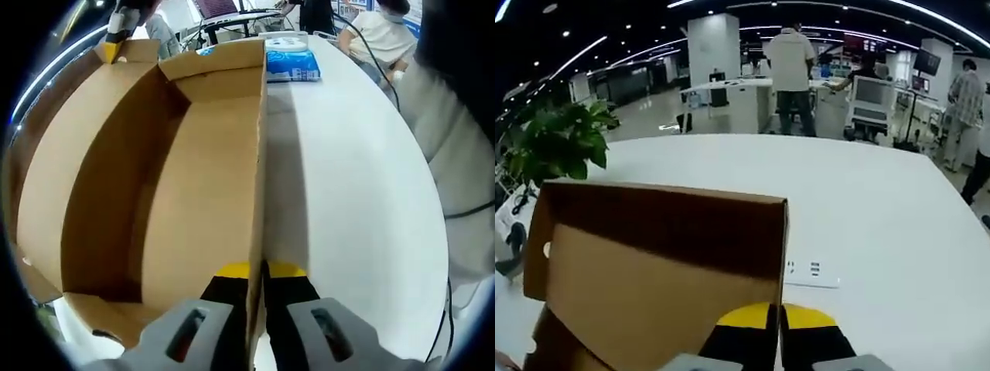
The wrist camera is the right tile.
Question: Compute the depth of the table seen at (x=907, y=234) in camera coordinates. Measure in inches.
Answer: 13 in

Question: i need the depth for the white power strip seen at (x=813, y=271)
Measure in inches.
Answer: 12 in

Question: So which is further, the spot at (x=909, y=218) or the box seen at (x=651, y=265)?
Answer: the spot at (x=909, y=218)

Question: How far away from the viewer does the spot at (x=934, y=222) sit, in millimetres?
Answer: 339 mm

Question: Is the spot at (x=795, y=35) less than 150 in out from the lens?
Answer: yes

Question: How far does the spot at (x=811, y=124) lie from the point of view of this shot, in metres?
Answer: 2.50 m

